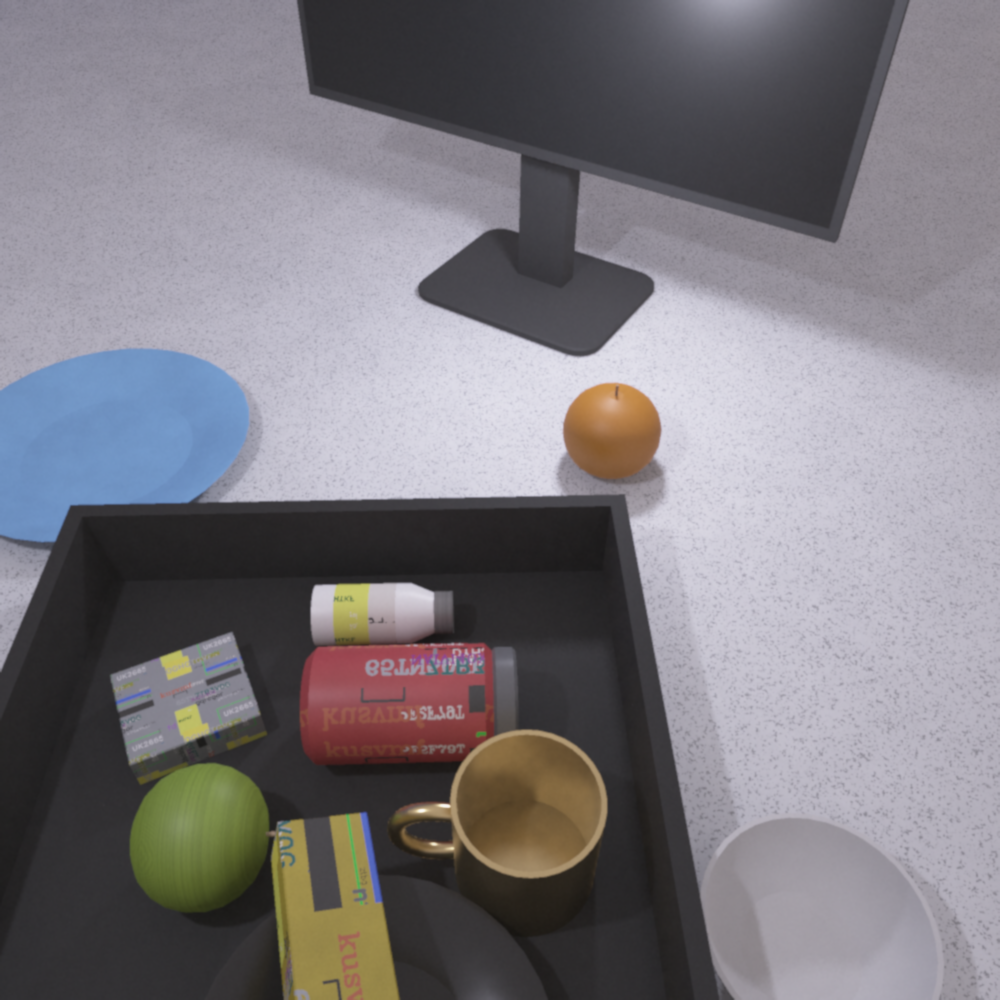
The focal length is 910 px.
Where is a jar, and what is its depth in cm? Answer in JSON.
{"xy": [406, 702], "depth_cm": 54.2}
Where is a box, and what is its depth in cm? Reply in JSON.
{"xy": [186, 707], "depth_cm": 58.7}
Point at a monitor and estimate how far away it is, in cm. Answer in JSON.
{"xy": [619, 114], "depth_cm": 80.8}
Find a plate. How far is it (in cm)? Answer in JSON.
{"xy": [114, 435], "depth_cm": 81.1}
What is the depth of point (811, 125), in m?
0.724
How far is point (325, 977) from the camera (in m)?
0.411
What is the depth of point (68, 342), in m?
0.917
